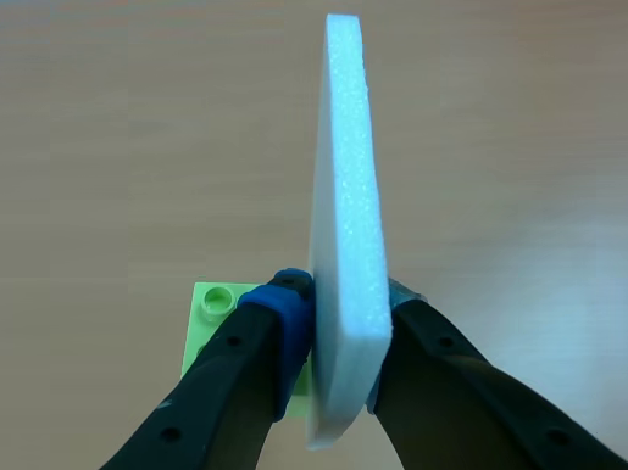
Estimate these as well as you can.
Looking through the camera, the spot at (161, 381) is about 0.20 m away.
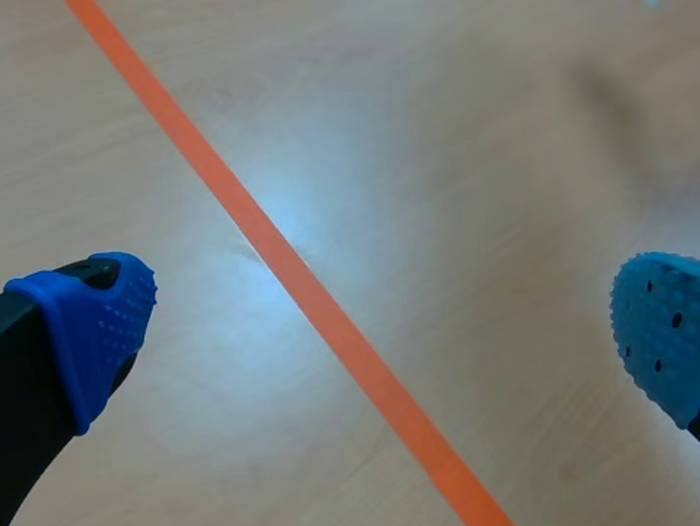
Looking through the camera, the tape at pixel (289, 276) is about 0.34 m away.
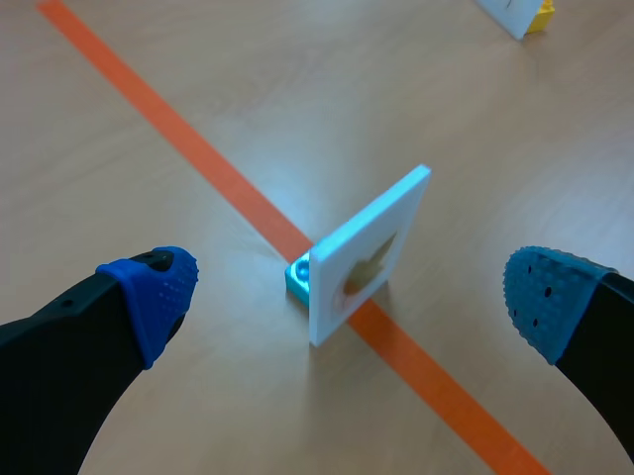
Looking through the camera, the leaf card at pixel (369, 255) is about 0.17 m away.
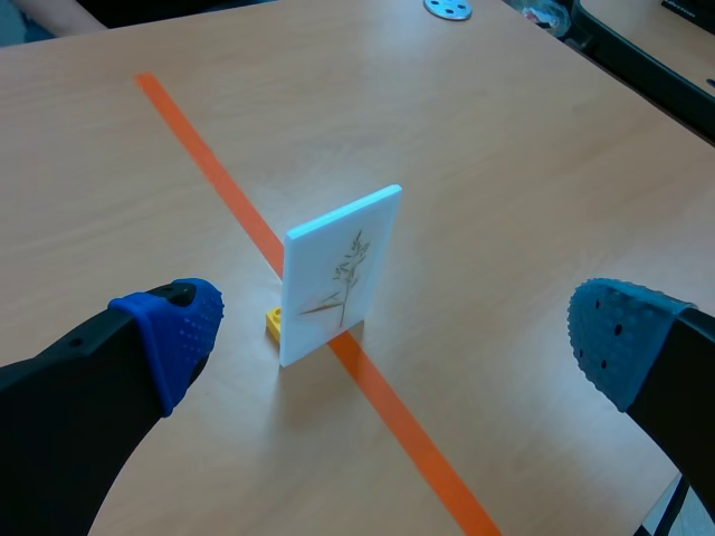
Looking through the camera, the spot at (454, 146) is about 0.47 m away.
